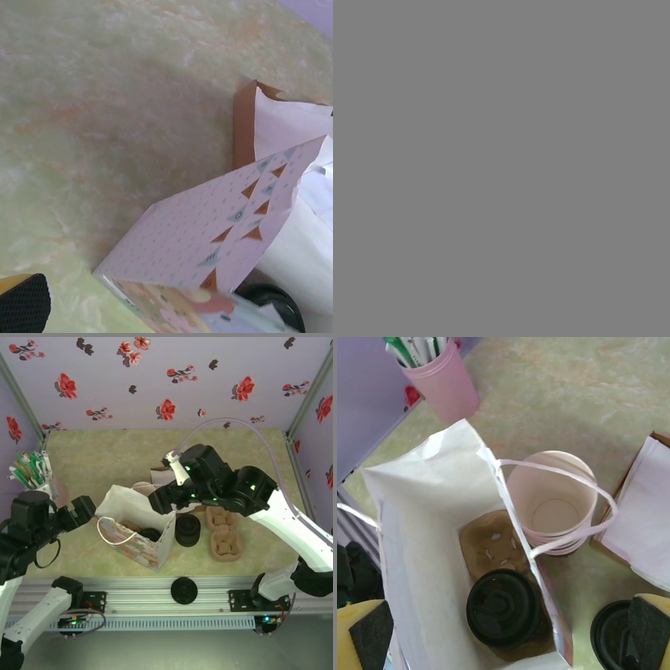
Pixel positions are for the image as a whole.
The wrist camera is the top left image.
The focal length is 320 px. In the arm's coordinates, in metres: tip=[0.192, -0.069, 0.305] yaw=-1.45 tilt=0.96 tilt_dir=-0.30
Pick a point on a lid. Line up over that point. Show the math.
Lid: at (273, 297)
Going straight down, the gripper lands at: (63, 276)
Offset right in the image ≈ 0.175 m
Offset up in the image ≈ -0.017 m
Image right, in the arm's axes = (cos(yaw), sin(yaw)) = (cos(-1.45), sin(-1.45)) = (0.121, -0.993)
Image up, in the arm's axes = (-sin(yaw), cos(yaw)) = (0.993, 0.121)
Move = offset right × image right + offset up × image up = 0.175 × (0.121, -0.993) + (-0.017) × (0.993, 0.121) = (0.004, -0.176) m
Goal = tip + move = (0.192, -0.069) + (0.004, -0.176) = (0.196, -0.245) m
Distance to move = √(0.004² + (-0.176)²) = 0.176 m
Lined up already (within 0.02 m)? 0.176 ≥ 0.02, so no
